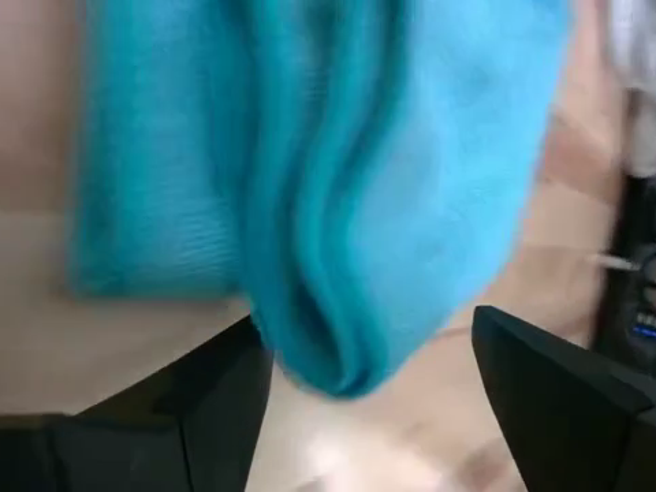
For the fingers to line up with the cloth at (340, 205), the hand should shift 0.8cm left.
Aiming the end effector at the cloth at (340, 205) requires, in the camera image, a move up.
